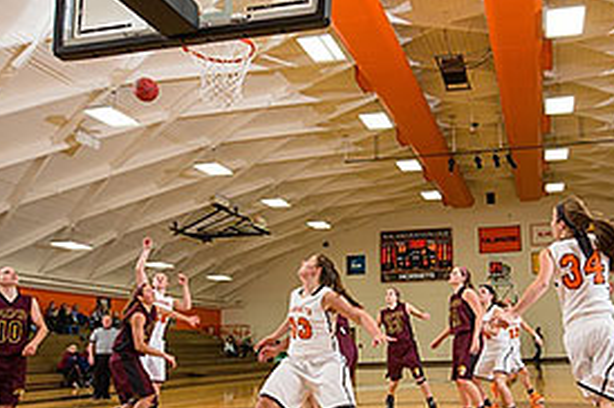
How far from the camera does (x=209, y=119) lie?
16.2m

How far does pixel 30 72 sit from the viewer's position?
13.0 meters

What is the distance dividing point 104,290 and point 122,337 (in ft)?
57.2

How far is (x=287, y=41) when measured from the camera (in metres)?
12.3

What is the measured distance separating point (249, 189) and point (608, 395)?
57.5ft

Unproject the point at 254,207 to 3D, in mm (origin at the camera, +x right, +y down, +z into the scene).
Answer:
(-1596, 180, 22377)

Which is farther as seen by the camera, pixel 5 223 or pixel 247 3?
pixel 5 223

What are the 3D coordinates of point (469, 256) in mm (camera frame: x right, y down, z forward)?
(6631, 2140, 25520)

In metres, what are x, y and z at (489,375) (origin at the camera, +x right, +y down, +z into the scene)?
(2.02, 1.91, 6.82)

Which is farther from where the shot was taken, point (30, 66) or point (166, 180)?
point (166, 180)

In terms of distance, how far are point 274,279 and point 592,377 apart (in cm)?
2612

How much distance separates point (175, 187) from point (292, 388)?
618 inches

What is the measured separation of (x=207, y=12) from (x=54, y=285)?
18089 millimetres

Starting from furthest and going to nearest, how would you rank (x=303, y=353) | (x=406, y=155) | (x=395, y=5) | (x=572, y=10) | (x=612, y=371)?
(x=406, y=155) > (x=395, y=5) > (x=572, y=10) > (x=303, y=353) > (x=612, y=371)

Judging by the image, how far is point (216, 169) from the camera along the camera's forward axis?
17363 mm

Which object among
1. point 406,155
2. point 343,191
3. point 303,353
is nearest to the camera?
point 303,353

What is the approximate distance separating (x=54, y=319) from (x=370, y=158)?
33.3 ft

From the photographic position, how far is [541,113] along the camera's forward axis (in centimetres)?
1362

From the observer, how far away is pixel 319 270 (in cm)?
456

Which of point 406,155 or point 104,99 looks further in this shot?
point 406,155

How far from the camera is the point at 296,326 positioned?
173 inches

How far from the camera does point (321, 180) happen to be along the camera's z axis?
21.6 m

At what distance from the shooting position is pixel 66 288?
72.0ft
